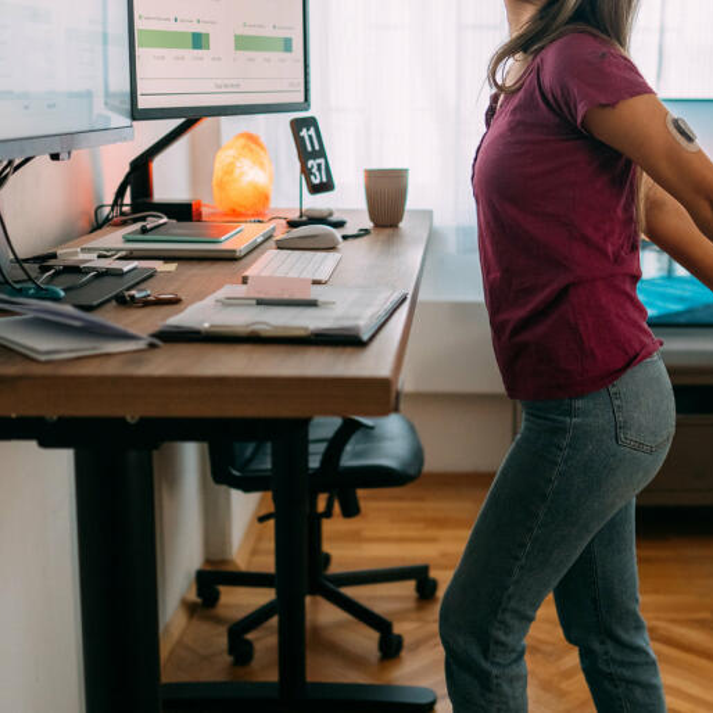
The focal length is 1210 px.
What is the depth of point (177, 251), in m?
1.669
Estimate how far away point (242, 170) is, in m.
2.363
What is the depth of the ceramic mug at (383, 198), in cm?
225.2
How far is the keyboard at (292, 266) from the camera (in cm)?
155.9
